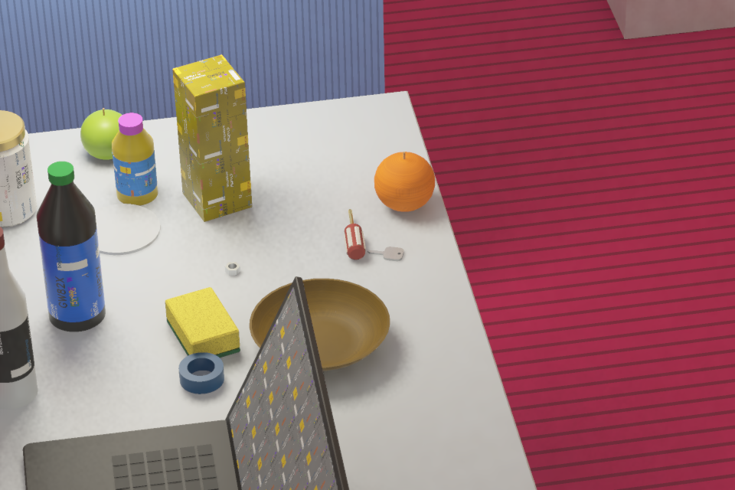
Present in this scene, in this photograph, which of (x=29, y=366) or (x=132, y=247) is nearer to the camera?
(x=29, y=366)

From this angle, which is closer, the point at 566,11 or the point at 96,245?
the point at 96,245

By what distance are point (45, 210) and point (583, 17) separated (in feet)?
6.355

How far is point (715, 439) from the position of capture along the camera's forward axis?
377.7cm

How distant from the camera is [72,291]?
2.994 metres

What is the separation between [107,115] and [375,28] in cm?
52.4

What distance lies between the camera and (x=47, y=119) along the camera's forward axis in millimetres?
3646

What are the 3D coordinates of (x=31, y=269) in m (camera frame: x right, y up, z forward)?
(-0.409, -0.029, 3.128)

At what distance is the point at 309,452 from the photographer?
2.617 m

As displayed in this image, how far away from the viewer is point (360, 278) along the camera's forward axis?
122.08 inches

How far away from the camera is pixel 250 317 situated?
2.995 metres

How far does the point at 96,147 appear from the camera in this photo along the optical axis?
327.1 centimetres

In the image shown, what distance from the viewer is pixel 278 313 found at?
2.803 m

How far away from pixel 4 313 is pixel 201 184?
15.92 inches

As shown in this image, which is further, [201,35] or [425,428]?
[201,35]

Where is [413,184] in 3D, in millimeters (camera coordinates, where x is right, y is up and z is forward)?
(56, 74, 3159)

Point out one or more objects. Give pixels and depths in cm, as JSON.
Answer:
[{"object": "key", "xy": [390, 253], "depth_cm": 313.2}, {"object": "bottle", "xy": [134, 161], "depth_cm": 318.4}]

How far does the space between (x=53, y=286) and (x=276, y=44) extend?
757mm
